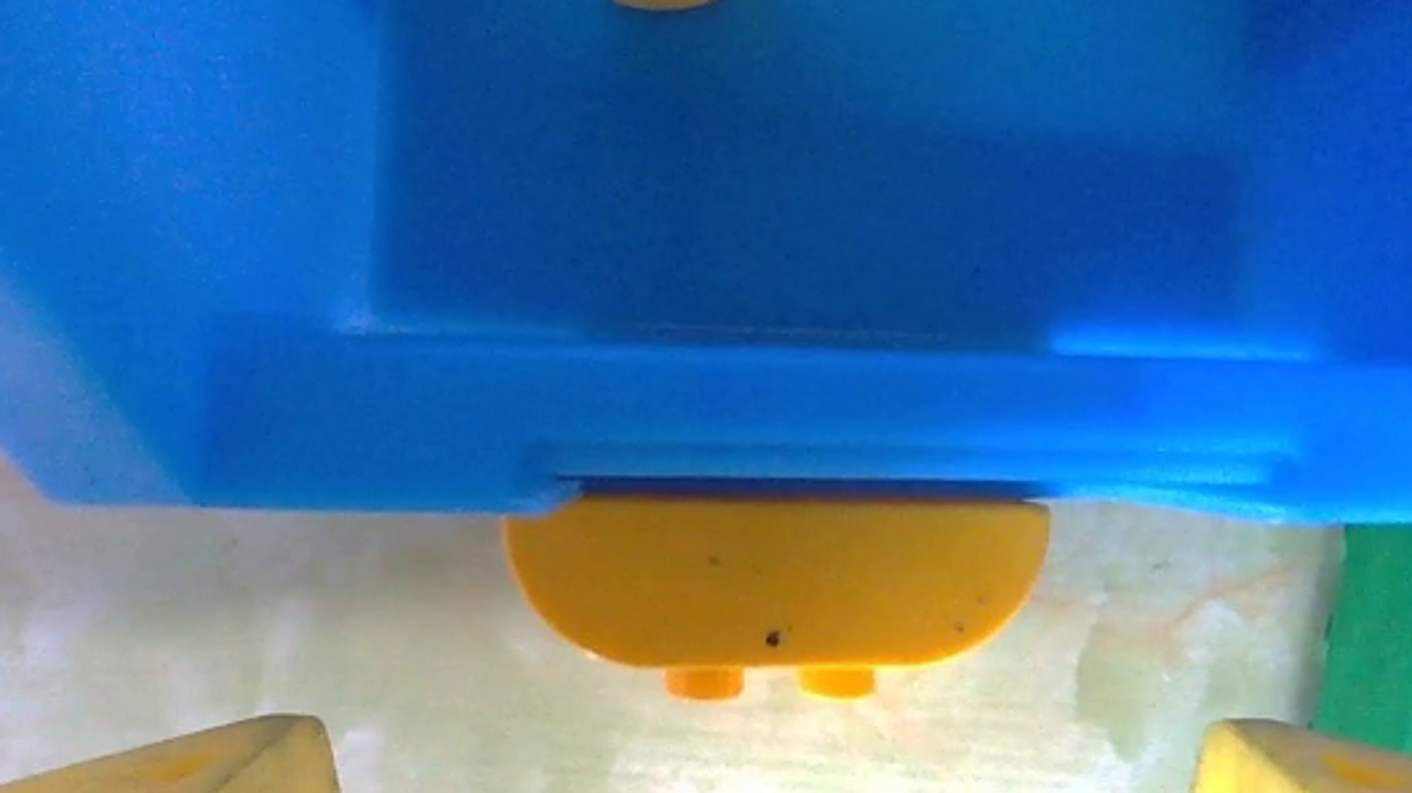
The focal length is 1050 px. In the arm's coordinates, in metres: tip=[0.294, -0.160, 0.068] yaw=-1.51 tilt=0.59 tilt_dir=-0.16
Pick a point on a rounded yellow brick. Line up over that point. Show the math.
Rounded yellow brick: pixel (778, 578)
Where the gripper would land: (733, 656)
Offset right in the picture ≈ 0.005 m
Offset up in the picture ≈ 0.010 m
Picture right, in the arm's axes = (cos(yaw), sin(yaw)) = (cos(-1.51), sin(-1.51)) = (0.061, -0.998)
Picture up, in the arm's axes = (-sin(yaw), cos(yaw)) = (0.998, 0.061)
Move = offset right * picture right + offset up * picture up = 0.005 * (0.061, -0.998) + 0.010 * (0.998, 0.061) = (0.010, -0.004) m
Target = tip + move = (0.294, -0.160) + (0.010, -0.004) = (0.304, -0.164) m
Distance to move = sqrt(0.010^2 + (-0.004)^2) = 0.011 m
Already lined up (within 0.02 m)? 0.011 < 0.02, so yes
